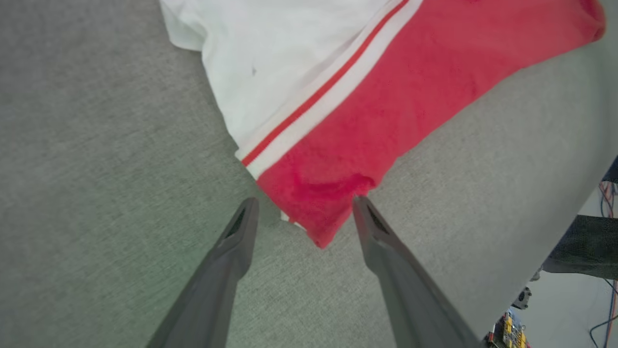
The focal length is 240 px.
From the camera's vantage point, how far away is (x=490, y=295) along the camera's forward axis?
224 mm

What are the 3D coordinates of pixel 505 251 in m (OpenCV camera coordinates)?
(0.198, 0.086, 0.230)

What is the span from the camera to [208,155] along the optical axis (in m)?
0.15

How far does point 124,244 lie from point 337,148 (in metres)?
0.14

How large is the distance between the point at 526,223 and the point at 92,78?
0.40 metres

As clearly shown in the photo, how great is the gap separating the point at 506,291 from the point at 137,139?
14.00 inches

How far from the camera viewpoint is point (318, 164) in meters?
0.16

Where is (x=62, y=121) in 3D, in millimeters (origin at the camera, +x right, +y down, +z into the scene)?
(-147, -27, 134)

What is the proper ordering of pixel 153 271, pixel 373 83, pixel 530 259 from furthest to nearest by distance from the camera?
pixel 530 259, pixel 373 83, pixel 153 271

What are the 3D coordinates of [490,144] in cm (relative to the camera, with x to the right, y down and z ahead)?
(17.8, -2.1, 22.6)

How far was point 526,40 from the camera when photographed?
0.25m

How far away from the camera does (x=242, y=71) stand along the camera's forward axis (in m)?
0.15

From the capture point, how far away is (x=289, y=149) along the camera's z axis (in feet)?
0.50

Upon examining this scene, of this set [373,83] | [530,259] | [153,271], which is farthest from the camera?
[530,259]

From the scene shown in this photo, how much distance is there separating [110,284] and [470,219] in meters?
0.27

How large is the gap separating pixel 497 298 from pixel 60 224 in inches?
14.28

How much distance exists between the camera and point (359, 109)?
168mm

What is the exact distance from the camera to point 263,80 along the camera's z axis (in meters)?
0.15

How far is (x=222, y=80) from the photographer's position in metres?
0.15

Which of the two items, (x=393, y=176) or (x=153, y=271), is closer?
(x=153, y=271)

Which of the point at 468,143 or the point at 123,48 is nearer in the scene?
the point at 123,48

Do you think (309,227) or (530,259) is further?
(530,259)

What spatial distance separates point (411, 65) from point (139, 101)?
0.20 metres
